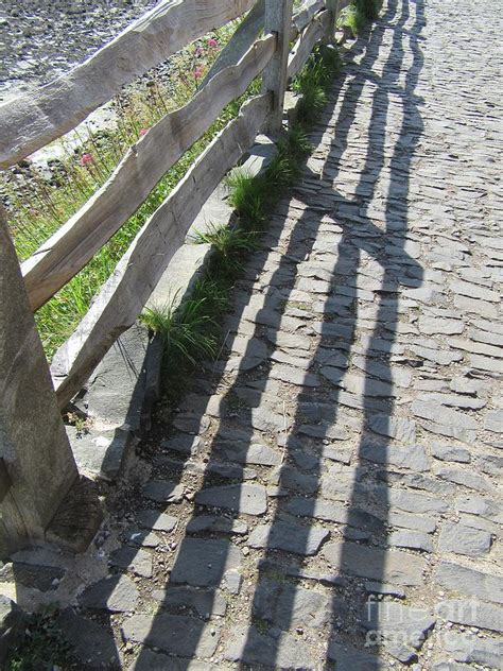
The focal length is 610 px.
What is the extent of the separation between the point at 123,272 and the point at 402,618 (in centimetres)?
176

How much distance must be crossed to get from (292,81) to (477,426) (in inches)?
191

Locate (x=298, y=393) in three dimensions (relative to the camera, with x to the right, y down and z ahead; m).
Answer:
(0.24, 0.29, 3.09)

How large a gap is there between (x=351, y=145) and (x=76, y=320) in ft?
12.2

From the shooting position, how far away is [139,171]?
2.68 meters

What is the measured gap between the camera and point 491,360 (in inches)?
134

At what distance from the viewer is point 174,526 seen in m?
2.43

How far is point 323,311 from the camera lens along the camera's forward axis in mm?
3670

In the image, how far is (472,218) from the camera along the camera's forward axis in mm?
4844

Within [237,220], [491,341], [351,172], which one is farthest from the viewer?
[351,172]

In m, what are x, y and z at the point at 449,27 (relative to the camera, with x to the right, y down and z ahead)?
(3.62, -5.63, 11.11)

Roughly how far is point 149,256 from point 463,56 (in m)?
8.33

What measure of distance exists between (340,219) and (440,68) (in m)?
5.32

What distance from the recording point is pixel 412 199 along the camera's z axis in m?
5.07

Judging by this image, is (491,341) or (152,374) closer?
(152,374)

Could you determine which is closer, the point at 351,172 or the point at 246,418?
the point at 246,418

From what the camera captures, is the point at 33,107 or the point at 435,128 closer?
the point at 33,107

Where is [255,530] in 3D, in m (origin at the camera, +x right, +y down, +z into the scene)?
(0.01, 0.78, 2.43)

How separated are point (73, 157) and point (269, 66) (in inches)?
102

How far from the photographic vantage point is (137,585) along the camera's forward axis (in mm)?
2207

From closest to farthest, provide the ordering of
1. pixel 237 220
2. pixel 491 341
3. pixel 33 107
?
pixel 33 107
pixel 491 341
pixel 237 220

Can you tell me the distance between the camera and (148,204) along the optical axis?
14.0 ft

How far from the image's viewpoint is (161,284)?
11.5ft
